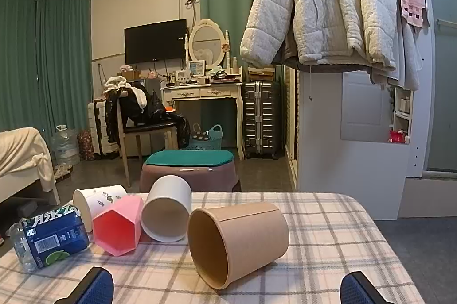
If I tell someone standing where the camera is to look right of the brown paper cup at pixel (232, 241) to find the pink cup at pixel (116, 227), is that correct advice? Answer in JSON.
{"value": "no"}
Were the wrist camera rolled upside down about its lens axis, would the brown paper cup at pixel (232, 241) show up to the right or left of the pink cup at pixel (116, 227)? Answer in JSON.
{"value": "left"}
